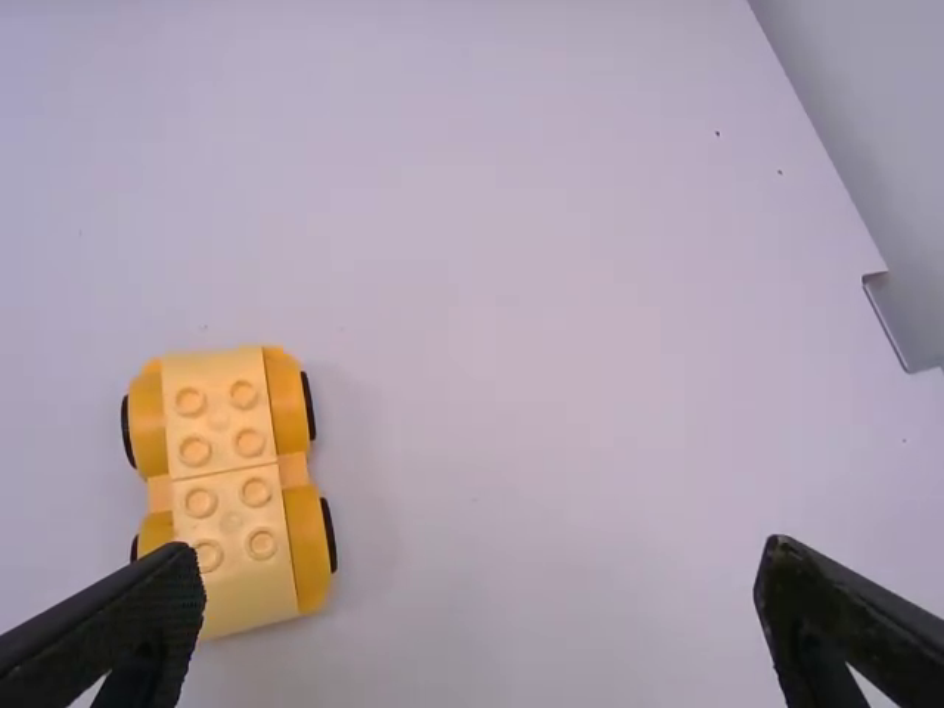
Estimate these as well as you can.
Query: The yellow block seen at x=230, y=512: left or right of the hand?
Result: Left
Query: Looking down the gripper's axis, how far ahead of the tips is the yellow block seen at x=230, y=512 (cm)?
Result: 6.6 centimetres
